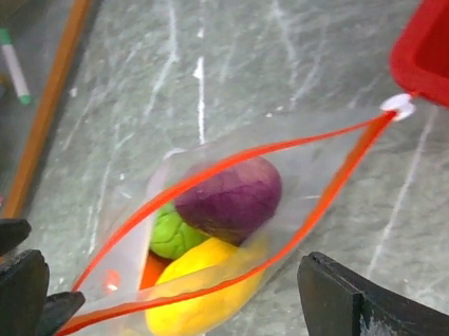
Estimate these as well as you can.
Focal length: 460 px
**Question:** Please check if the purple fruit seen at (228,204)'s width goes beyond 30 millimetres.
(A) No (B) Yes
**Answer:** B

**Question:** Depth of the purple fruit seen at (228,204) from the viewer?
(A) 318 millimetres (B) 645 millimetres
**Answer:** A

